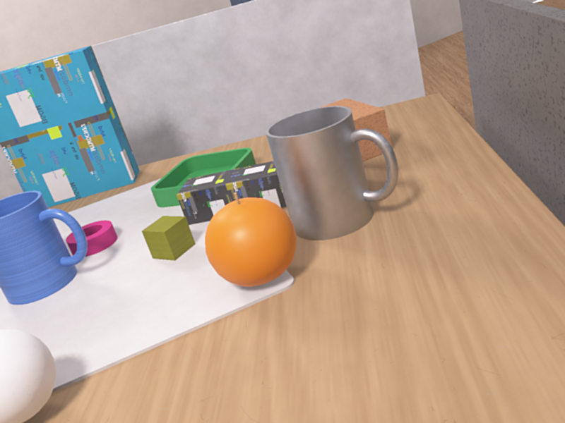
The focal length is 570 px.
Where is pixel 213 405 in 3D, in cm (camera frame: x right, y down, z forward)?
(-4.5, 12.7, 37.4)

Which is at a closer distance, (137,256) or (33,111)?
(137,256)

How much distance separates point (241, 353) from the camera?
16.43 inches

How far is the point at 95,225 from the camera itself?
26.99 inches

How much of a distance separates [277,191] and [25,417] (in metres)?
0.334

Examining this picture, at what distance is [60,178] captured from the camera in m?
0.863

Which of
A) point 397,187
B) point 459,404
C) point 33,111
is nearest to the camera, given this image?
point 459,404

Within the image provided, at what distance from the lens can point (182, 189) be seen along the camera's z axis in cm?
65.5

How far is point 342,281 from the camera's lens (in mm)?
470

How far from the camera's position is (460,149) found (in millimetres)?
661

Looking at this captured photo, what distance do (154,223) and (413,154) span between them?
31.4cm

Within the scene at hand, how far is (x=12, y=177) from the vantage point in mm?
1243

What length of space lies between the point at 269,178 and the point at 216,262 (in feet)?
0.580

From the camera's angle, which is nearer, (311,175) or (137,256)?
(311,175)

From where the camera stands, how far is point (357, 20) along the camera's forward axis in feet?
3.542

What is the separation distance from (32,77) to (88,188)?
177mm

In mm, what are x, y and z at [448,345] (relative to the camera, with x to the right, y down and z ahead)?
(106, 86, 368)

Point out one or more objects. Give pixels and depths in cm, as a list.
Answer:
- cube (169, 237): 57.5 cm
- mug (35, 249): 56.9 cm
- box (63, 128): 83.6 cm
